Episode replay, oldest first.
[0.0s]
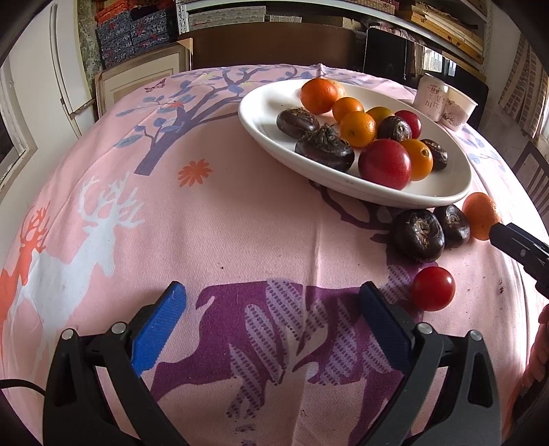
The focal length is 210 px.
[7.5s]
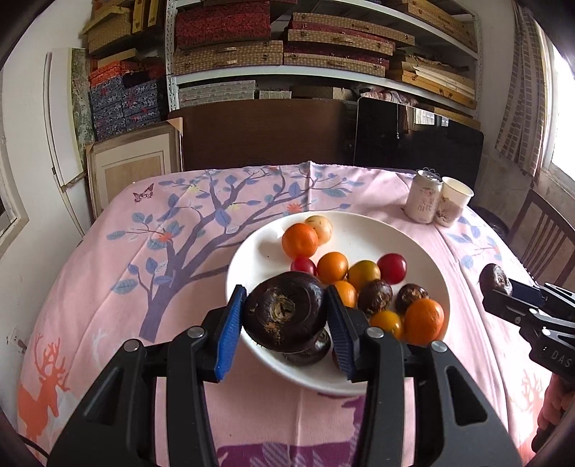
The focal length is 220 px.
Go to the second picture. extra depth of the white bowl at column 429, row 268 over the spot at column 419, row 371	0.18 metres
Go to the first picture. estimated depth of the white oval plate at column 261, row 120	0.20 metres
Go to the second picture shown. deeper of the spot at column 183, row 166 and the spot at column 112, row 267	the spot at column 183, row 166
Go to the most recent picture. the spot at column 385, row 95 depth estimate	0.93 metres
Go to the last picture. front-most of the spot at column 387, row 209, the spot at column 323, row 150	the spot at column 387, row 209
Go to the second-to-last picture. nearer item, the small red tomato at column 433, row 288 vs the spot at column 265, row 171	the small red tomato at column 433, row 288
